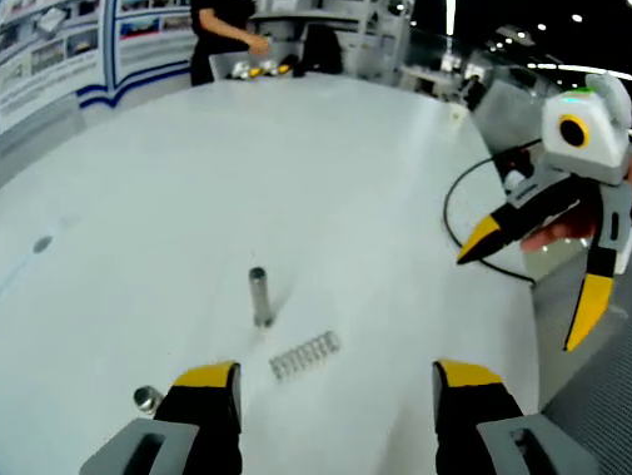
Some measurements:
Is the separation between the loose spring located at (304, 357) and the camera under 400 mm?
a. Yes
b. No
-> a
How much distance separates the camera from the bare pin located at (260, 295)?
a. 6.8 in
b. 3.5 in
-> a
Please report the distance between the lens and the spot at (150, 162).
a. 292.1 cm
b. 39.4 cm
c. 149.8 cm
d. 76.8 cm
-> b
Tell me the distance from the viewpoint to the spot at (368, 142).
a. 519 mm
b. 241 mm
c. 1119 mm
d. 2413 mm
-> a
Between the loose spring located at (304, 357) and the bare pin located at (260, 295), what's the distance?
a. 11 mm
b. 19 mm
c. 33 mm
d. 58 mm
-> d
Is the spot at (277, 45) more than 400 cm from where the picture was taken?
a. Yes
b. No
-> b
